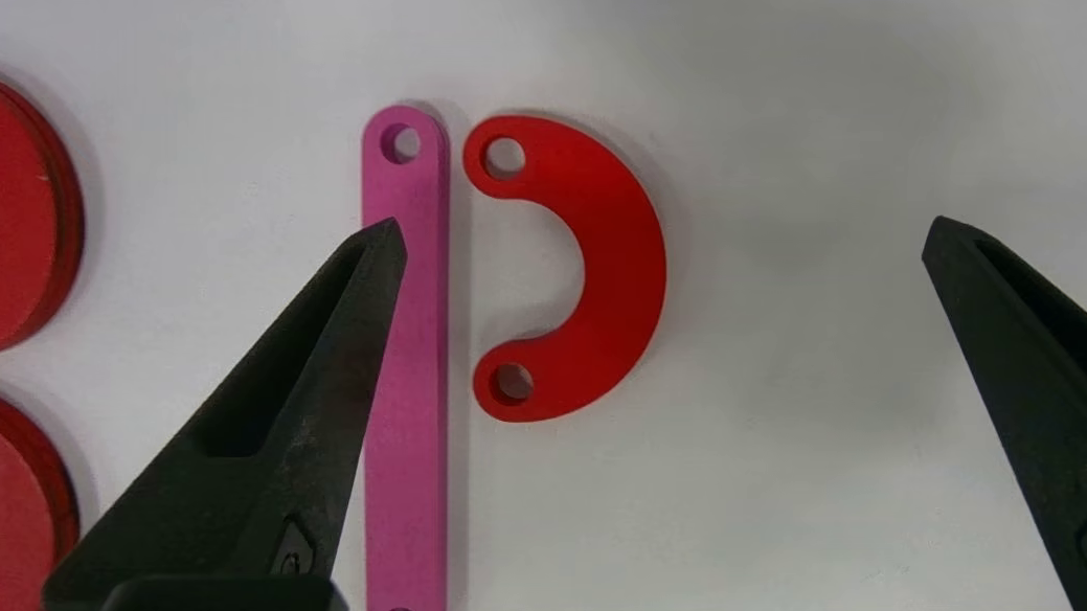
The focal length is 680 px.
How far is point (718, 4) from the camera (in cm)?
14.9
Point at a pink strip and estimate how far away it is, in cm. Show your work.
Position in the image: (406, 366)
Edges: (405, 106), (405, 608)
Size in the image = 608 - 106 = 502 px
True size ≈ 11.6 cm
Distance from the camera = focal length * true size / size in the image = 680 * 11.6 / 502 = 15.7 cm
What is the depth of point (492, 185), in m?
0.151
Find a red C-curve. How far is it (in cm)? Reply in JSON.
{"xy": [593, 273], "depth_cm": 14.9}
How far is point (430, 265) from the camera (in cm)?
15.2
